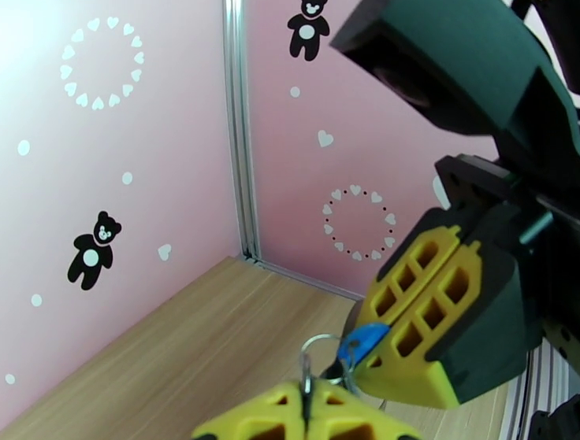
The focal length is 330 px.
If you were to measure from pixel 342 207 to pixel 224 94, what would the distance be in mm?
371

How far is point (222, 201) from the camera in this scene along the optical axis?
2.557 feet

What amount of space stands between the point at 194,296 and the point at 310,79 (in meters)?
0.52

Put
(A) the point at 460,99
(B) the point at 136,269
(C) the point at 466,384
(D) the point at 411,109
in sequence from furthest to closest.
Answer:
(B) the point at 136,269, (D) the point at 411,109, (C) the point at 466,384, (A) the point at 460,99

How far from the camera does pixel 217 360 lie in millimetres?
526

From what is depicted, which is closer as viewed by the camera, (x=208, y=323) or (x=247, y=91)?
(x=208, y=323)

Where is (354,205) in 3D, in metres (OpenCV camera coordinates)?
(0.132, -0.029, 0.671)

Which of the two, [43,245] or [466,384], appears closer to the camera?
[466,384]

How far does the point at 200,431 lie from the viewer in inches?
2.34

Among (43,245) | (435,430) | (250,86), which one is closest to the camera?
(435,430)

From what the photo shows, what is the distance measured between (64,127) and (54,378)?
461 millimetres

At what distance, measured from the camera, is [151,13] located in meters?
0.49

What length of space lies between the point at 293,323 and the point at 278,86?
0.48 meters

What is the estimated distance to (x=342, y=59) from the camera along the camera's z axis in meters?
0.56

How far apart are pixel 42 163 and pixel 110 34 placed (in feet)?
0.82

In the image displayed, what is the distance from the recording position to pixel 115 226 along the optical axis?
552mm

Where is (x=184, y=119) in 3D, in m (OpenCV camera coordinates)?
(-0.219, -0.210, 0.638)

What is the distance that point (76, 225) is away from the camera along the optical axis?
48.0cm

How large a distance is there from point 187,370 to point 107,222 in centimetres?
30.0

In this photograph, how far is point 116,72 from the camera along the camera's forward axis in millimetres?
479

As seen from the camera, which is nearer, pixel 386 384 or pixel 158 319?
pixel 386 384

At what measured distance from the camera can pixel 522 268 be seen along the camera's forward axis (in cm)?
7.8

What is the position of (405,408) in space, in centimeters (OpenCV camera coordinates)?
(17.2, 28.3, 41.3)
